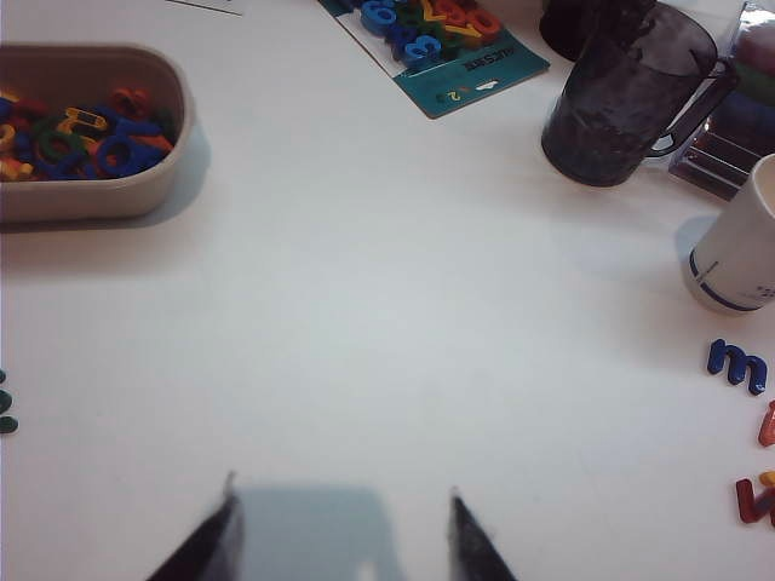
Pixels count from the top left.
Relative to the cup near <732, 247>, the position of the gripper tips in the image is lower.
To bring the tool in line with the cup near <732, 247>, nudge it right.
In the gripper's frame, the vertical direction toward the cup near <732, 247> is down.
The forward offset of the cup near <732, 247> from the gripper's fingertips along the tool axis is 23.0 centimeters.
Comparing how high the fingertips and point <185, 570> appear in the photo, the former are higher.
